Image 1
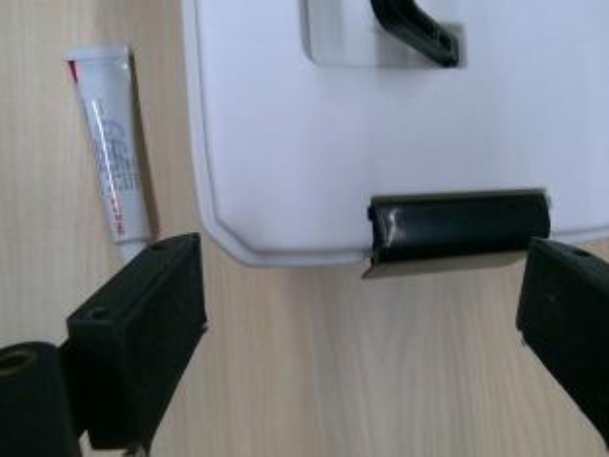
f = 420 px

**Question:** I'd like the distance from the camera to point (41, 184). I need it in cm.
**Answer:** approximately 25.7 cm

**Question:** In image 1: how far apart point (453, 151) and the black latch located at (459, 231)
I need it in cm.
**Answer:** approximately 2.8 cm

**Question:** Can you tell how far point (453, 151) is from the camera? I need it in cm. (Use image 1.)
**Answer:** approximately 14.7 cm

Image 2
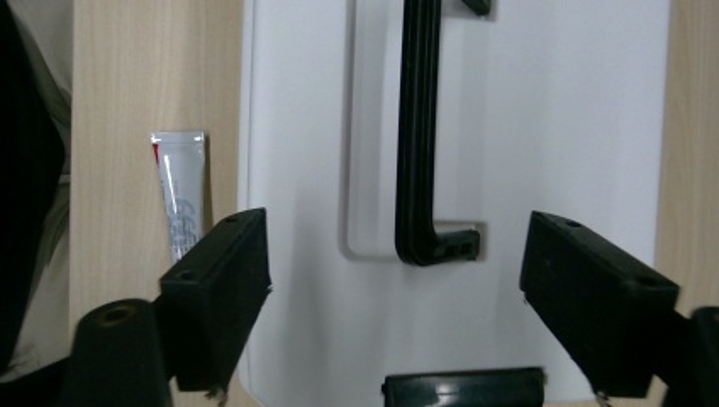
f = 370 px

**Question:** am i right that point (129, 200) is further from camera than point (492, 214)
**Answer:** yes

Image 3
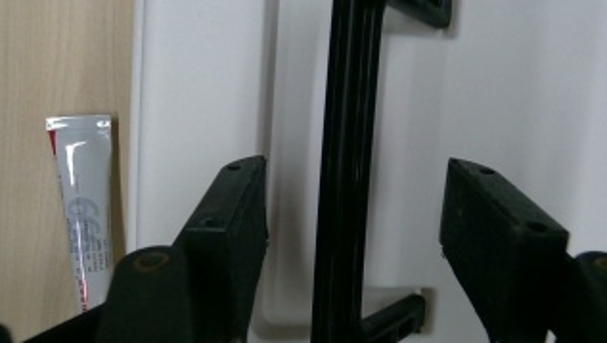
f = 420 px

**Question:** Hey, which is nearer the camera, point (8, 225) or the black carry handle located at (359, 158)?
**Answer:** the black carry handle located at (359, 158)

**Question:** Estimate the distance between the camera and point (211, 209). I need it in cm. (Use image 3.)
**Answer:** approximately 7.6 cm

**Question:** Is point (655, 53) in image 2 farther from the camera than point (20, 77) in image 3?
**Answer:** no

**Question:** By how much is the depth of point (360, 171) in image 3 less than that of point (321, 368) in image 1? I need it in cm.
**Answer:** 19.8 cm

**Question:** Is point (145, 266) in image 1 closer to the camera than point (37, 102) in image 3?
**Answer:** yes

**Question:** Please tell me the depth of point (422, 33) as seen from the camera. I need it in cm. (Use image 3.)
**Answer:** approximately 12.5 cm

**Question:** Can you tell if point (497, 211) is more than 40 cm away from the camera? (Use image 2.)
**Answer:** no

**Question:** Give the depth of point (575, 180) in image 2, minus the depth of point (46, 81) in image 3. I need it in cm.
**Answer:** -9.0 cm

